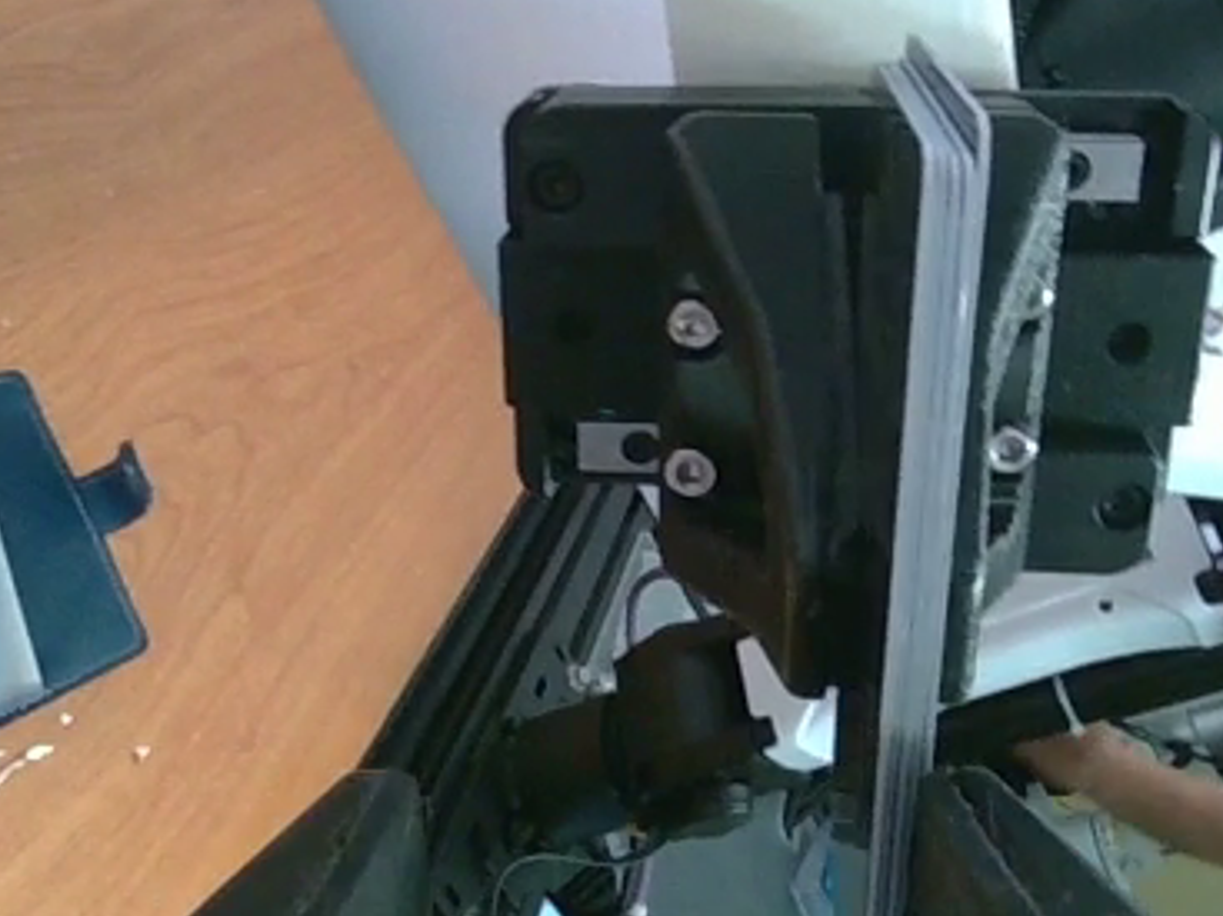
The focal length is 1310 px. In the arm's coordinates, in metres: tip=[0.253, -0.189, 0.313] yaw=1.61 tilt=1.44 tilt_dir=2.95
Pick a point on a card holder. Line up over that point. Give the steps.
Card holder: pixel (58, 517)
Going straight down, the gripper lands: left of the picture
Offset right in the picture ~ 0.089 m
Offset up in the picture ~ 0.245 m
Picture right, in the arm's axes = (cos(yaw), sin(yaw)) = (cos(1.61), sin(1.61)) = (-0.039, 0.999)
Picture up, in the arm's axes = (-sin(yaw), cos(yaw)) = (-0.999, -0.039)
Move = offset right * picture right + offset up * picture up = 0.089 * (-0.039, 0.999) + 0.245 * (-0.999, -0.039) = (-0.248, 0.079) m
Goal = tip + move = (0.253, -0.189) + (-0.248, 0.079) = (0.005, -0.110) m
Distance to move = sqrt((-0.248)**2 + 0.079**2) = 0.260 m
Lined up already (within 0.02 m)? 0.260 >= 0.02, so no
